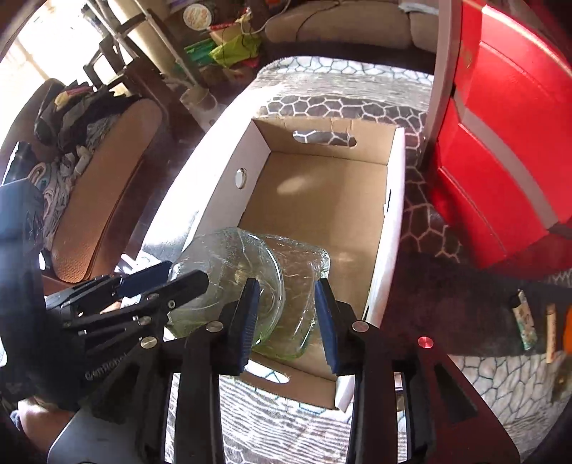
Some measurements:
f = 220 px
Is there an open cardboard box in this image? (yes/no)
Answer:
Yes.
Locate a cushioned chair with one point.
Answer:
[104, 186]
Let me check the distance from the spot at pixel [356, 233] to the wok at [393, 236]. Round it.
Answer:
I don't see any wok in this image.
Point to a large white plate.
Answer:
There isn't a large white plate in this view.
